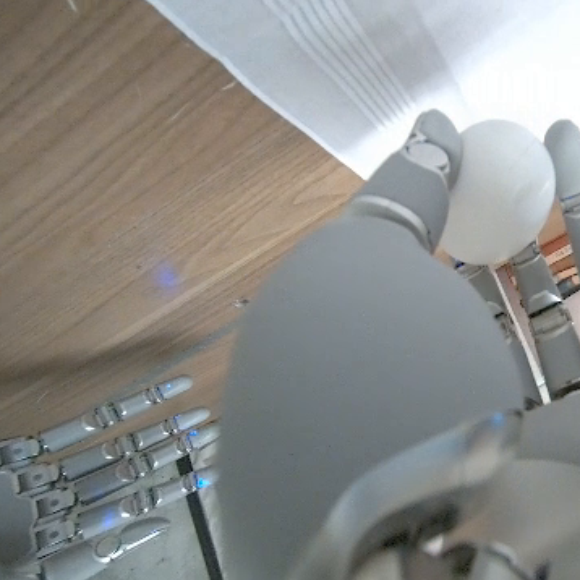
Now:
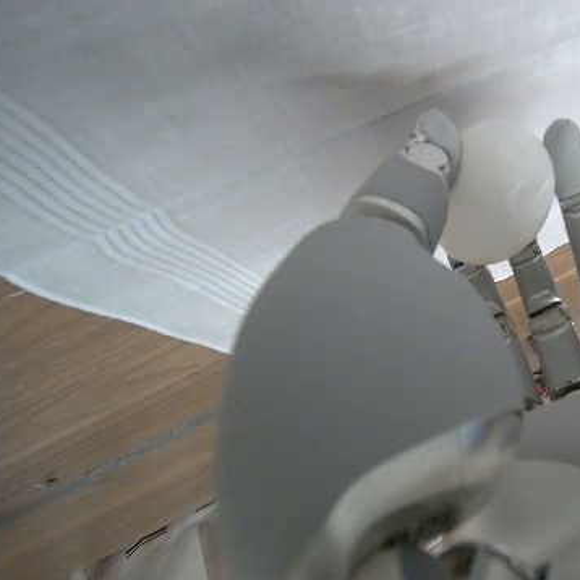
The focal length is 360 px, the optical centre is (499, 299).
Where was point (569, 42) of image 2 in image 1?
out of view
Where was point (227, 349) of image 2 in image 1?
[369, 176]
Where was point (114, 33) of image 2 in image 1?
out of view
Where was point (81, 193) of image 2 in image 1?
out of view
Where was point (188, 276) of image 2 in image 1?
[348, 77]
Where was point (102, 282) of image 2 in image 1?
[287, 76]
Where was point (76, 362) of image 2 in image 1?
[265, 173]
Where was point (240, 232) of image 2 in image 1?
[394, 20]
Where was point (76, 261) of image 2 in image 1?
[271, 46]
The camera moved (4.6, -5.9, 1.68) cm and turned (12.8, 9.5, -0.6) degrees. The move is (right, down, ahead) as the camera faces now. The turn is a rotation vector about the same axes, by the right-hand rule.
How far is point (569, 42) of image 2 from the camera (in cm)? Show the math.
In image 1: out of view, so can't triangulate
Depth ≈ 18.4 cm
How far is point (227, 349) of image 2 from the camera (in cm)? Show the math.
In image 1: (369, 176)
Lens distortion: small, but non-square pixels can throw off triangulation
Depth ≈ 25.4 cm
